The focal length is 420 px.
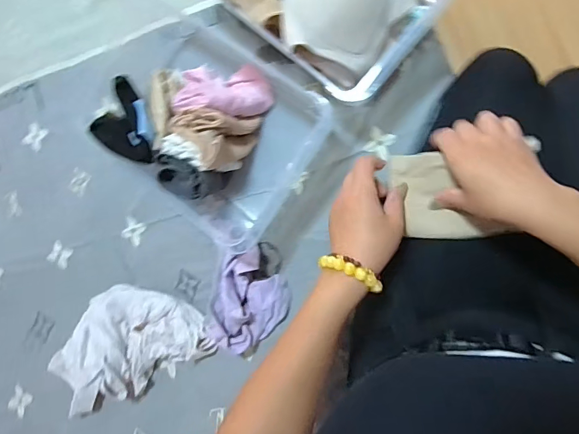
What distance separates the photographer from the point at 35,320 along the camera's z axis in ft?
2.489

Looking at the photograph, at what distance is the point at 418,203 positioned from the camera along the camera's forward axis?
487 mm

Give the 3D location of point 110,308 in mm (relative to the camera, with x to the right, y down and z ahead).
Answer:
(-271, 135, 668)

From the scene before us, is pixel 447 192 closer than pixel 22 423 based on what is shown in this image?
Yes

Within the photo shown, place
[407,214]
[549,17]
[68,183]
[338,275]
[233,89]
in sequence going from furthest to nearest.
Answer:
1. [549,17]
2. [68,183]
3. [233,89]
4. [407,214]
5. [338,275]

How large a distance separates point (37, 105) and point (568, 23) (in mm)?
1130

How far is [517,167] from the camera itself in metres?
0.390

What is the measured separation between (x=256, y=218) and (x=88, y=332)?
31.7 centimetres

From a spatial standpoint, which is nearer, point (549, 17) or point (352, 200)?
point (352, 200)

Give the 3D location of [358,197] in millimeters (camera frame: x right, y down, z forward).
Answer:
(74, -22, 441)

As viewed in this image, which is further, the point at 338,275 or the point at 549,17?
the point at 549,17

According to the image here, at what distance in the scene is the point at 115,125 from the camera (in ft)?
1.864

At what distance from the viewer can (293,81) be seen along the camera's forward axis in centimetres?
60.9

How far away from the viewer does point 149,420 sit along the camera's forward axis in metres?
0.704

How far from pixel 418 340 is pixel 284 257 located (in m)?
0.241

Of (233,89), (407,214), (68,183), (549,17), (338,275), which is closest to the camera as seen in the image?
(338,275)

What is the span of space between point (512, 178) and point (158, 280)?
1.806 ft

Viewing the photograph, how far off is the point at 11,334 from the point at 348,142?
66.4 centimetres

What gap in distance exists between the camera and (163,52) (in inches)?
27.27

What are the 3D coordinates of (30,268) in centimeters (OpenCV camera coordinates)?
(-44.0, 8.2, 74.5)

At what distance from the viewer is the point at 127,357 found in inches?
26.09

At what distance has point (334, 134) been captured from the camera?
0.601 metres

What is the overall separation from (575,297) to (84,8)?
0.823 metres
